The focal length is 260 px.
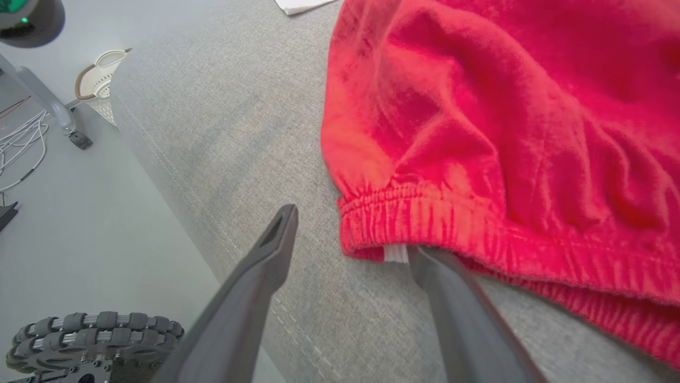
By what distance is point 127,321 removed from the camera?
334mm

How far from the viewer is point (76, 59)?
2.572ft

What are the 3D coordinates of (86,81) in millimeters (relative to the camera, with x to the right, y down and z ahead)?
(-819, -351, 812)

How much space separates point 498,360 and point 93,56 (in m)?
1.21

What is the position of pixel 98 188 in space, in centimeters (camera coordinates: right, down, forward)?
(-64.5, -0.3, 67.9)

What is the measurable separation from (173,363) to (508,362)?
68 millimetres

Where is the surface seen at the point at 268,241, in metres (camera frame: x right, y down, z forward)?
(-0.023, 0.017, 0.086)

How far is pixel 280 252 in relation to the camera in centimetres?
8.3

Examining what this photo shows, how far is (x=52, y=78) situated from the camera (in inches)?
30.74

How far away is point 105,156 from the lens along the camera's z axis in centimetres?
75.5

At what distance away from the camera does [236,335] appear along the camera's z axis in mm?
59

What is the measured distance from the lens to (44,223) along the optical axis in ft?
2.06

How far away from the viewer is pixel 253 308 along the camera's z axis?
6.7cm

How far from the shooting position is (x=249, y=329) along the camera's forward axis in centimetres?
6.4
